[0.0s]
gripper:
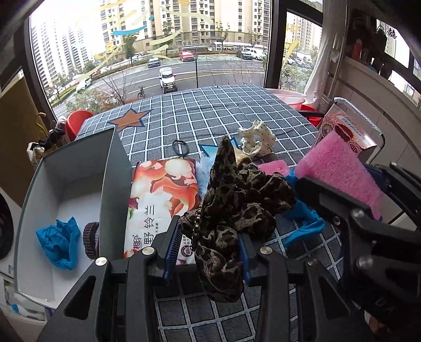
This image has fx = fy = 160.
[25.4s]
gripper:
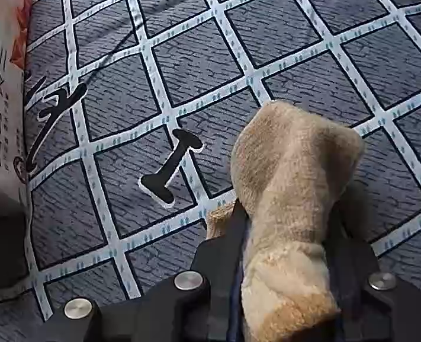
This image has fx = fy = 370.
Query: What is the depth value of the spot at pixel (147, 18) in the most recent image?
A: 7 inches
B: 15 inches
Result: A: 7 inches
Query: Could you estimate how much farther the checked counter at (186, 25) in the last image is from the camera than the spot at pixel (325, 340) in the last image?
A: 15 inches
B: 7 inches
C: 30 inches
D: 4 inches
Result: D: 4 inches
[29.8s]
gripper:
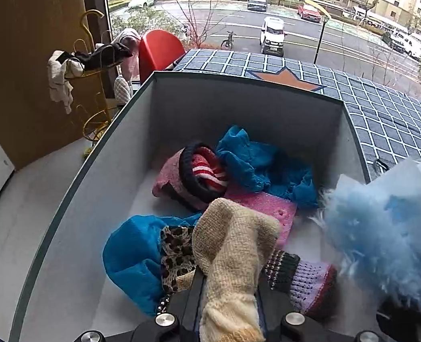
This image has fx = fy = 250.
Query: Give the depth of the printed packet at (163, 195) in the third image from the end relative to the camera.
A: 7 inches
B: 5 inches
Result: A: 7 inches
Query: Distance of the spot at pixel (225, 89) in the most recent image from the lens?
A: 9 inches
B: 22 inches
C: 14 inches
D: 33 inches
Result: A: 9 inches
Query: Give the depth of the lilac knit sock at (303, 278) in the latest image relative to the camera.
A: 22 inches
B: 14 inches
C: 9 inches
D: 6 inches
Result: D: 6 inches
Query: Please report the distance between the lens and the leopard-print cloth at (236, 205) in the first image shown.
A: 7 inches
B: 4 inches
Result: B: 4 inches
